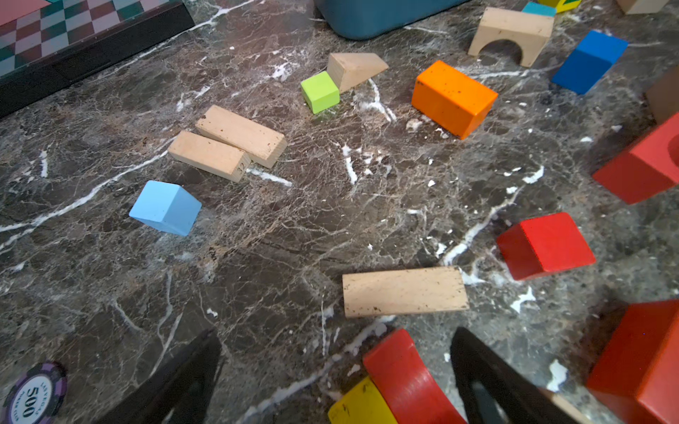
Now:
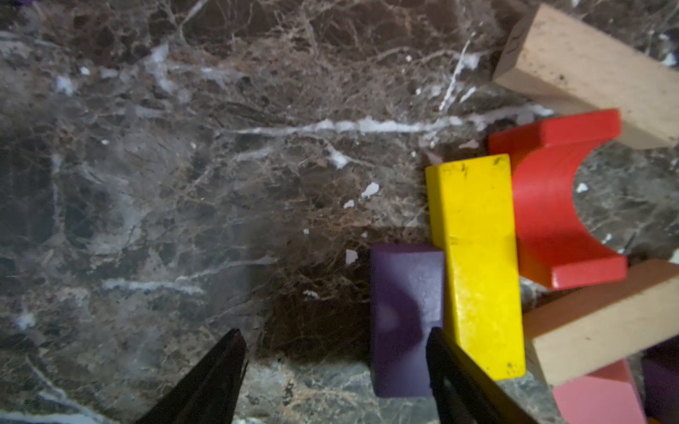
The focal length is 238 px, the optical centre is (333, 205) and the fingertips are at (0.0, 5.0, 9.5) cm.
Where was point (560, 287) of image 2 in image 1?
out of view
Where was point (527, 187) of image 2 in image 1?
[398, 394]
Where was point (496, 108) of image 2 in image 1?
[358, 333]
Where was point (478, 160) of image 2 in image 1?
[353, 391]
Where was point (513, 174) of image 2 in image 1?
[382, 391]
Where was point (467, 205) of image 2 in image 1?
out of view
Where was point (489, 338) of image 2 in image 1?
out of view
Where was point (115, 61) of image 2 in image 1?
out of view
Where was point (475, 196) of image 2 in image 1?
out of view
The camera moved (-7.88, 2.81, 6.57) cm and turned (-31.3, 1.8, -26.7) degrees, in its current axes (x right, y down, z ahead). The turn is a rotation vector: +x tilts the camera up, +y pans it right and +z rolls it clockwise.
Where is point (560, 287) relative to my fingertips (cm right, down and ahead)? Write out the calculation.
Same point in image 1: out of view, so can't triangulate
Estimated depth: about 8.5 cm
Right of the camera: about 8.1 cm
Down from the camera: about 2.7 cm
Offset = (right, down, depth) - fingertips = (8.1, 2.7, 8.5) - (0.0, 5.0, 9.5) = (8.1, -2.3, -1.0) cm
Is that point where the fingertips would close? no
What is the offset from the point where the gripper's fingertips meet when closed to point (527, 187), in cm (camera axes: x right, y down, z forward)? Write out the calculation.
Same point in image 1: (398, 394)
Lens distortion: small
With the camera's turn undone = (398, 394) rotated by (31.3, -1.8, 26.7) degrees = (332, 243)
Parallax in x = 332 - 527 = -195 px
Pixels from centre = 332 - 333 = -1 px
Depth = (focal length * move right - pixels from centre * move ahead) / parallax = (238 * (-7.88) - (-1) * 6.57) / (-195) = (-1875.44 - (-6.57)) / (-195) = -1868.87 / (-195) = 9.6 cm
Right of the camera = (x - centre x) * depth / focal length = (527 - 333) * 9.6 / 238 = 7.8 cm
Down from the camera = (y - centre y) * depth / focal length = (187 - 205) * 9.6 / 238 = -0.7 cm
Offset = (right, down, depth) - fingertips = (7.8, -0.7, 9.6) - (0.0, 5.0, 9.5) = (7.8, -5.7, 0.1) cm
Is that point where the fingertips would close? no
